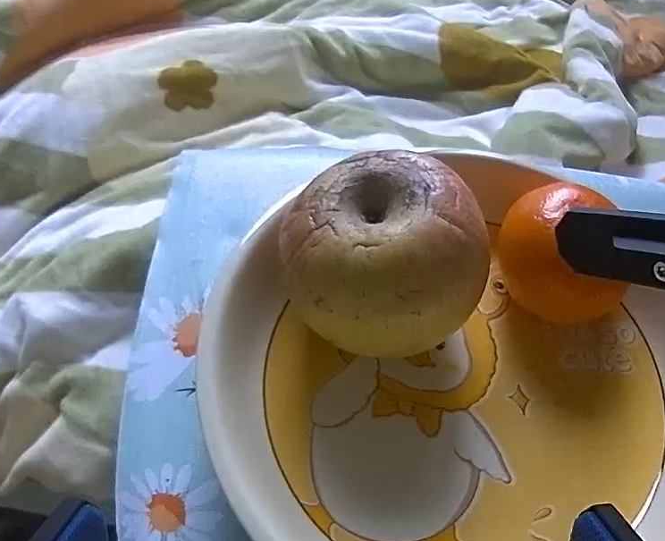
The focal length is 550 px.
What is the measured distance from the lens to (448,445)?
0.184 meters

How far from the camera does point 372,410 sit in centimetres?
19.1

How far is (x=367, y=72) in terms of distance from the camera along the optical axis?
2.047 feet

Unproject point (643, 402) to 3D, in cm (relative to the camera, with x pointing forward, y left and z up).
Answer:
(19.4, -12.7, -5.0)

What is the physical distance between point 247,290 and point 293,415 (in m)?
0.047

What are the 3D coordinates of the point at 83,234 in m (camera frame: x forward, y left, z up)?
(0.475, 0.230, 0.039)

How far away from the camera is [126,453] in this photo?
180 millimetres

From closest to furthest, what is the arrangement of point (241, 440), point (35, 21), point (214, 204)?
point (241, 440), point (214, 204), point (35, 21)

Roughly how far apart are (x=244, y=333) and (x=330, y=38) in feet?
1.745

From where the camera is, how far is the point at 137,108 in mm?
552

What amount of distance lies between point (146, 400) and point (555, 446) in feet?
0.507

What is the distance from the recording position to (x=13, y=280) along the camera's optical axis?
1.473 feet

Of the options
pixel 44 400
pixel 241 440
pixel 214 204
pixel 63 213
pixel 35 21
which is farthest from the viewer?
pixel 35 21

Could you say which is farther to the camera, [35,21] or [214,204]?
[35,21]

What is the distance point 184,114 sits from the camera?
0.572 metres

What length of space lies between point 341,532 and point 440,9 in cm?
81.6

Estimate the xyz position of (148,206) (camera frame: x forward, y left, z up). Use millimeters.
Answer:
(492, 170, 63)

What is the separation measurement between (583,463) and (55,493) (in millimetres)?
391

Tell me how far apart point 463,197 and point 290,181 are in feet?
0.387

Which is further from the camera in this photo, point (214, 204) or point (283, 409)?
point (214, 204)

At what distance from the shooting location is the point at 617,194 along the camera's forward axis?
0.280m

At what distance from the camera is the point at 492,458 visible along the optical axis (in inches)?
7.13

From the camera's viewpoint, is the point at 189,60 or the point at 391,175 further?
the point at 189,60
